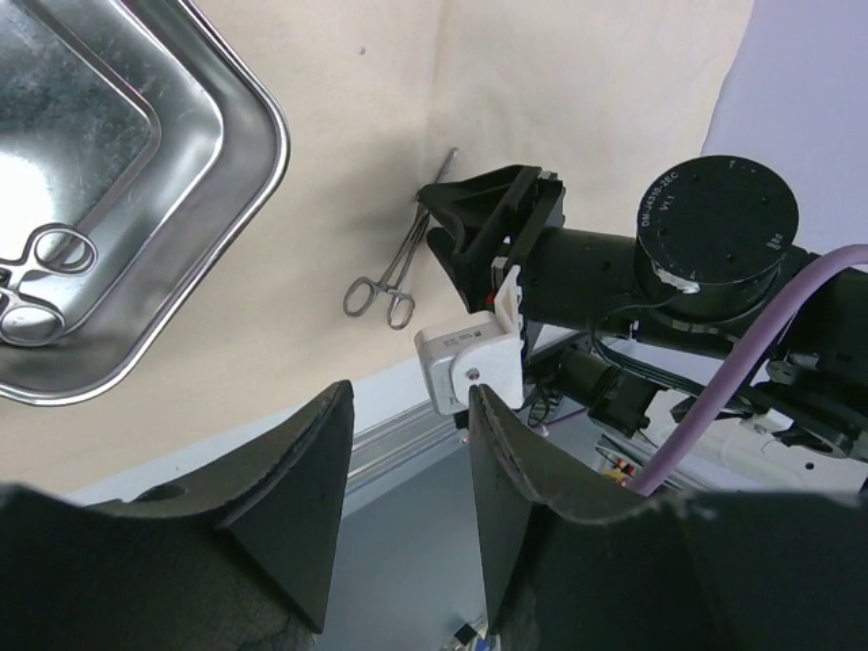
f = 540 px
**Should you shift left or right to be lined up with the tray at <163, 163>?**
Left

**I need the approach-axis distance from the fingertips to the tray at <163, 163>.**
13.3 cm

